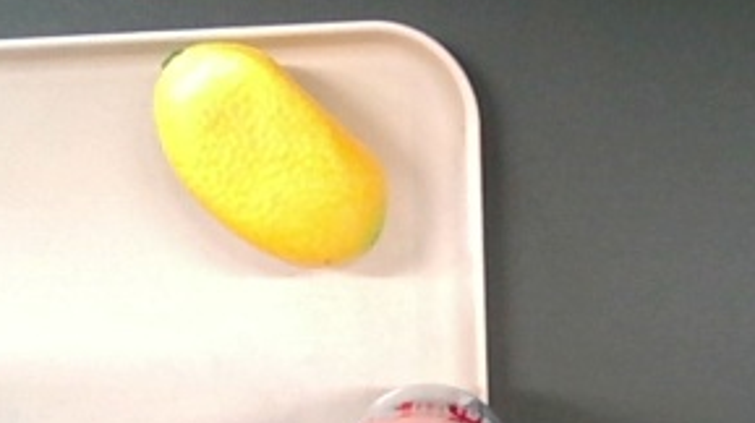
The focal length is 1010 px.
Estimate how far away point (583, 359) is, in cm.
34.4
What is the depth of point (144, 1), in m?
0.34
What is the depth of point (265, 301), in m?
0.35
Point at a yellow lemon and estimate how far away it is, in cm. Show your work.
Location: (254, 147)
Edge pixels: (166, 63), (362, 251)
Size in pixels = √((362 - 166)² + (251 - 63)²) = 272 px
Physical size ≈ 8.3 cm
Depth = focal length · physical size / size in pixels = 1010 · 8.3 / 272 = 30.8 cm
